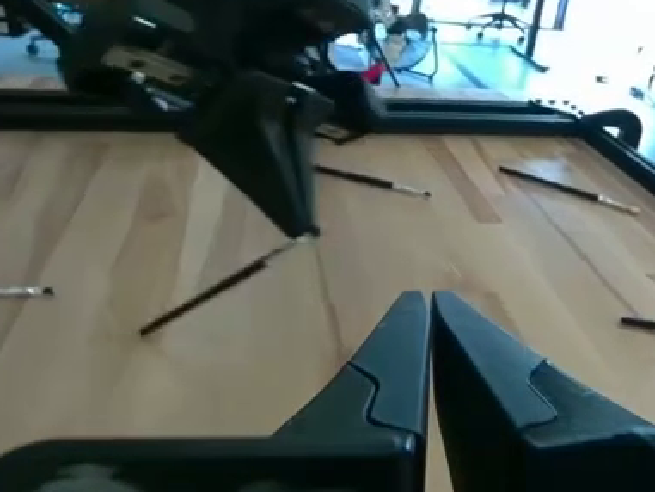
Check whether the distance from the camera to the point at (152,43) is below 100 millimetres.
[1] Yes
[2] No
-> 2
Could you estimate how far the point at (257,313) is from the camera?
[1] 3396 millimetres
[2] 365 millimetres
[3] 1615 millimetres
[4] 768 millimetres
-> 2
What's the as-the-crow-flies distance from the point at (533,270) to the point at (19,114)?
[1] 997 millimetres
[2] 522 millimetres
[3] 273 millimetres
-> 2
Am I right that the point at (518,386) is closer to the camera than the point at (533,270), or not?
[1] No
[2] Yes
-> 2
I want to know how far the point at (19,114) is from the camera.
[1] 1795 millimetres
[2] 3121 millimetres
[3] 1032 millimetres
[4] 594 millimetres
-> 4
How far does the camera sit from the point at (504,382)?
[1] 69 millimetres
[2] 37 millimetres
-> 1
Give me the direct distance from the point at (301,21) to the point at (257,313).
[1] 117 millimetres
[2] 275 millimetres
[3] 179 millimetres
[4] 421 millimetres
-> 3
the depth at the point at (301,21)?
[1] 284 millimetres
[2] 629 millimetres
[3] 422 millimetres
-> 1
